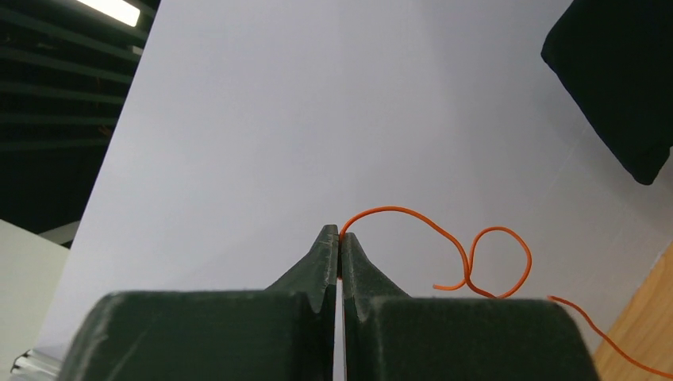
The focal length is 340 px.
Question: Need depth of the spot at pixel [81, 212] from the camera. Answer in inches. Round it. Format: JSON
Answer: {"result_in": 97}

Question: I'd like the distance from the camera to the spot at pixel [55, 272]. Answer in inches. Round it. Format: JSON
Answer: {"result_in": 48}

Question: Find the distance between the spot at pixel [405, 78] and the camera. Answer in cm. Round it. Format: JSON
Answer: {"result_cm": 54}

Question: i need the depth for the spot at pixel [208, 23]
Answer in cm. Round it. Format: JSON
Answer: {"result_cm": 54}

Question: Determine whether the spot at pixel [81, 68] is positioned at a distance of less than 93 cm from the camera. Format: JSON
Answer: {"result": false}

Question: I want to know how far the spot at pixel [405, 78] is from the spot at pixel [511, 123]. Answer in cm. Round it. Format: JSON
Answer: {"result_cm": 19}

